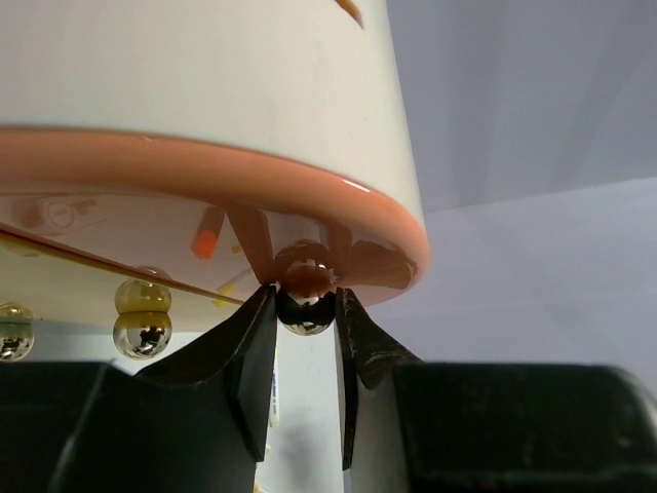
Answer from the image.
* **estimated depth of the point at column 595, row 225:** 34 inches.
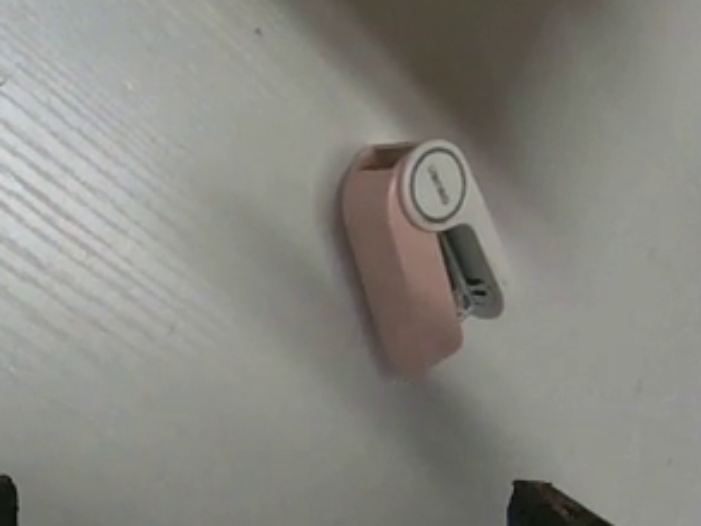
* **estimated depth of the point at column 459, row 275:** 12 inches.
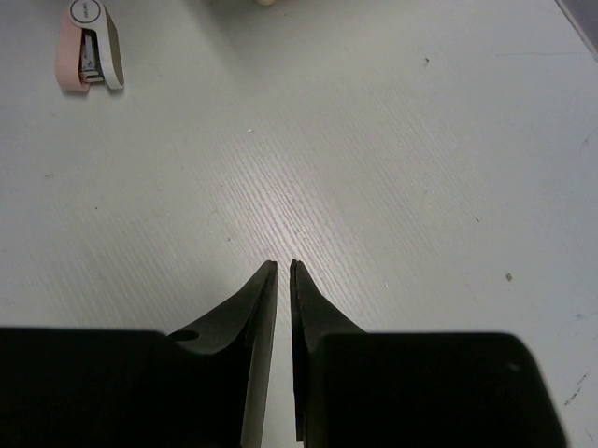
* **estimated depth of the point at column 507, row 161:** 13 inches.
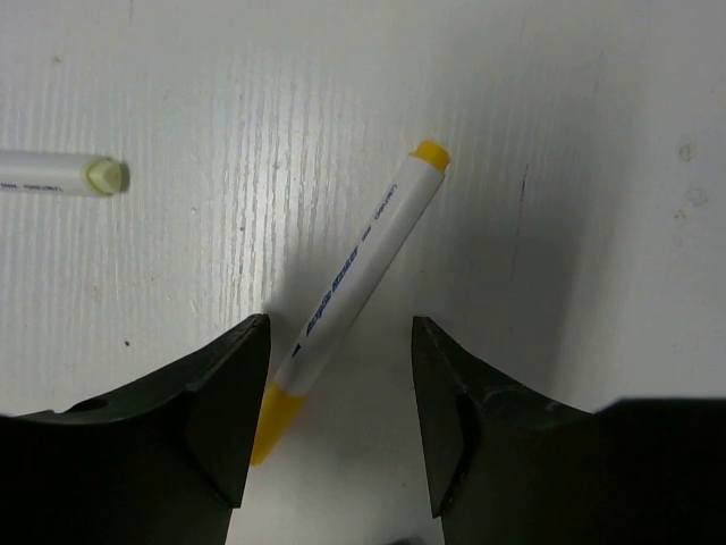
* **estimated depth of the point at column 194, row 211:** 6 inches.
